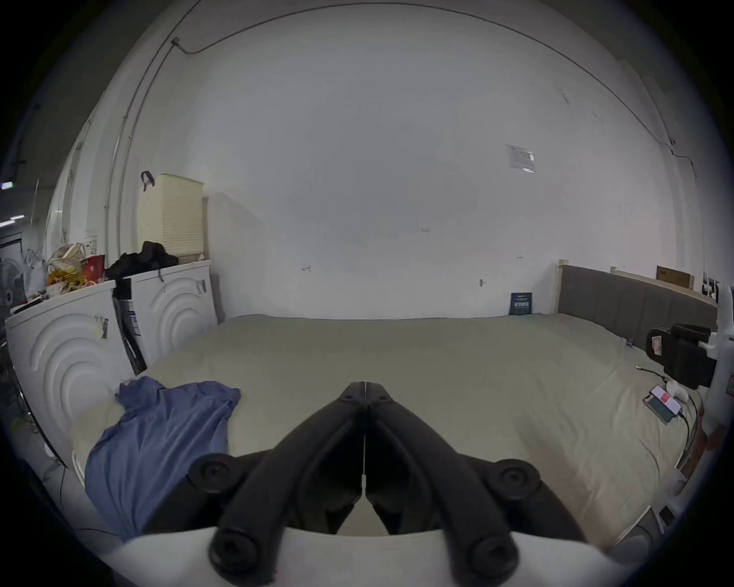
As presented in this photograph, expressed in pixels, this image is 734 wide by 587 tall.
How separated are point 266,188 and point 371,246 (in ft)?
2.296

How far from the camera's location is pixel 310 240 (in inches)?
44.05

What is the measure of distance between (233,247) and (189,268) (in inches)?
12.96

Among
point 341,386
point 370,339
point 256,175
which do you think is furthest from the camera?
point 256,175

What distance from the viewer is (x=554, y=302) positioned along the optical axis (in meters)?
1.085

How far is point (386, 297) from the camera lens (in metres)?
1.160

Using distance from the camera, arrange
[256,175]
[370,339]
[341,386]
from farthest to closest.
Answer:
[256,175], [370,339], [341,386]

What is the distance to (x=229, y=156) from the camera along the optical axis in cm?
101.8

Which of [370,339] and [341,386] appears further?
[370,339]

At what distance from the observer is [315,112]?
0.954 metres

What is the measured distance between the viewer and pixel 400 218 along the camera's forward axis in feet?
3.526

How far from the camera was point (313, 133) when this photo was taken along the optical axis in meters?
0.987

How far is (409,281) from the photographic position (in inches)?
44.78

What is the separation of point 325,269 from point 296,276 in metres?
0.176

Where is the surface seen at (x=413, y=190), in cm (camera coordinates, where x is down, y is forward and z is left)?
(-54.6, 104.0, -23.8)

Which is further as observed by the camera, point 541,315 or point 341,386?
point 541,315

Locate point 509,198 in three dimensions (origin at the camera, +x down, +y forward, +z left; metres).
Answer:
(-0.557, 1.009, -0.824)

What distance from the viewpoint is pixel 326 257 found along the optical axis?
1.132 m

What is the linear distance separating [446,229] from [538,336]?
70.6 cm

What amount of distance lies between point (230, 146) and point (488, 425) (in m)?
1.811

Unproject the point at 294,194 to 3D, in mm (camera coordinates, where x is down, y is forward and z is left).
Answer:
(-551, 1068, 400)

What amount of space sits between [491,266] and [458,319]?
369 mm
